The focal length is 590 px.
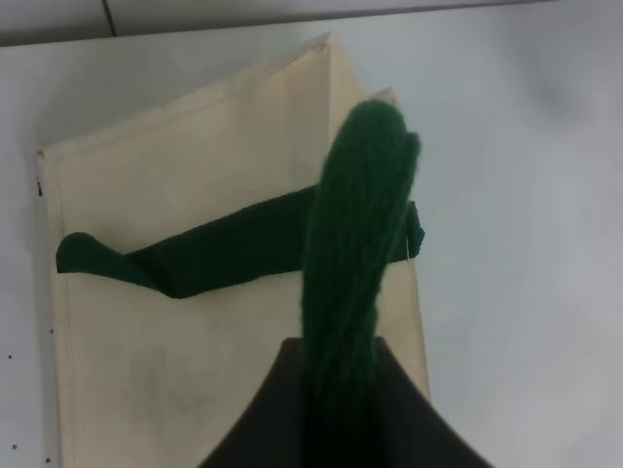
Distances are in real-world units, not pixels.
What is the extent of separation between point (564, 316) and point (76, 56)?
420 millimetres

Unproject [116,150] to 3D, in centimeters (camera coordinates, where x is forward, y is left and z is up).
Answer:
(44.0, 14.3, 5.9)

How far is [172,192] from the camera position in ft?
1.424

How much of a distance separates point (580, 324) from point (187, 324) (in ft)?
0.978

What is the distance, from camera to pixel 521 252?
1.523 feet

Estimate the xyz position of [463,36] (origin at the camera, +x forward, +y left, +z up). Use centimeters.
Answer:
(48.9, -12.5, 15.9)

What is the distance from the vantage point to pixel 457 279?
0.454 meters

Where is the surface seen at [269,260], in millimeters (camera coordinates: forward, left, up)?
(396, 28, -20)

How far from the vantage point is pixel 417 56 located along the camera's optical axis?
18.95 inches

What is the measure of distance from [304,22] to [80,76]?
177 mm

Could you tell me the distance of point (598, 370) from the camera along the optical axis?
0.455 m

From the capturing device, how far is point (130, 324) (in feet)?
1.399

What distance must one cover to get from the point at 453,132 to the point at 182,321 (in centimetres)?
25.6

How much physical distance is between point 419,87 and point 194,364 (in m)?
0.275

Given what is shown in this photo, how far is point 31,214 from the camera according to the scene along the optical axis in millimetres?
430

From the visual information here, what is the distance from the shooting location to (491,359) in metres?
0.445

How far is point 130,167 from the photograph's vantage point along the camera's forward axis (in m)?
0.438

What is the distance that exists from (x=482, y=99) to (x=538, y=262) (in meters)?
0.137
